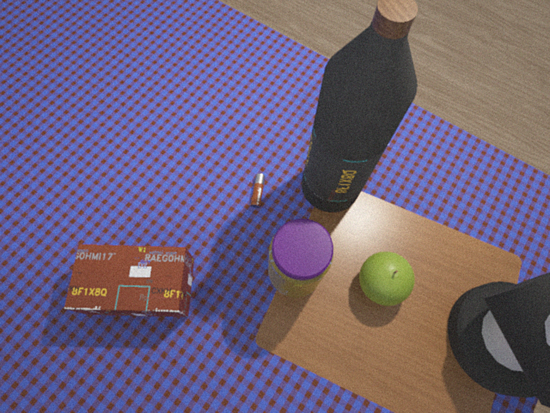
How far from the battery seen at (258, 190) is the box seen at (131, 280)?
209 mm

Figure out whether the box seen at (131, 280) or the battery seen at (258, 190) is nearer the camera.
The box

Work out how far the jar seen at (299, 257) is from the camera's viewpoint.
400 mm

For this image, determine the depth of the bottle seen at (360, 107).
332 mm

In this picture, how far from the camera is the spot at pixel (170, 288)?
445 mm

